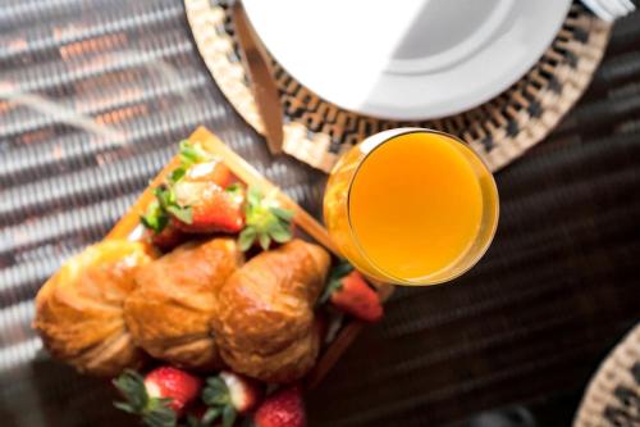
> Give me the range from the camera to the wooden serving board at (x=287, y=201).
61.3 centimetres
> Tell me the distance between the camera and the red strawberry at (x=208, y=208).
57.8 centimetres
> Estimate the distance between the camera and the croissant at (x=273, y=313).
56.7 centimetres
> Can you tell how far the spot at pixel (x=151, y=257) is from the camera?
60.4 centimetres
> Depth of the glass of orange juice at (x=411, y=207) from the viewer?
58.9 centimetres
